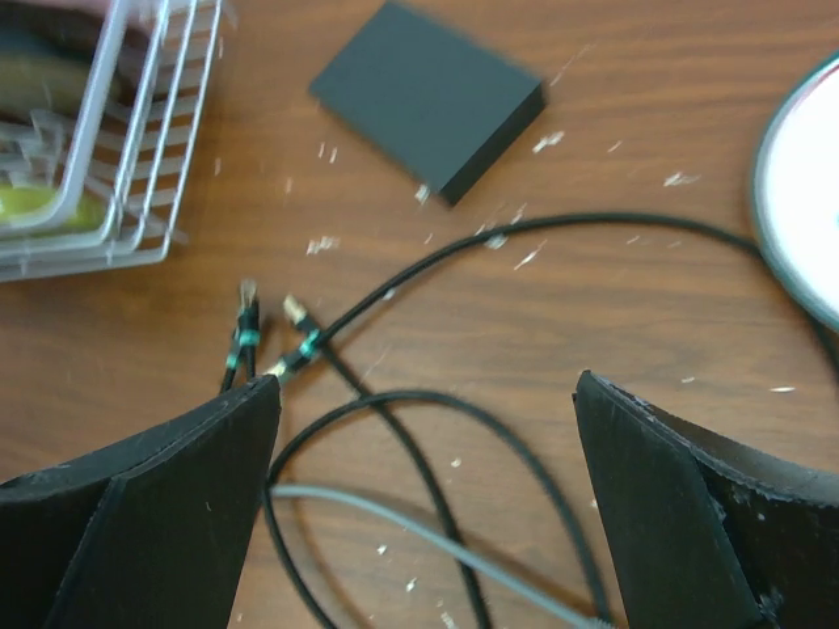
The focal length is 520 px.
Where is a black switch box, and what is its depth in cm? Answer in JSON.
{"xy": [435, 98], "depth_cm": 35.3}
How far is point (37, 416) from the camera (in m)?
0.431
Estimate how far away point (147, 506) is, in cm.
8.0
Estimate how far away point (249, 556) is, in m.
0.329
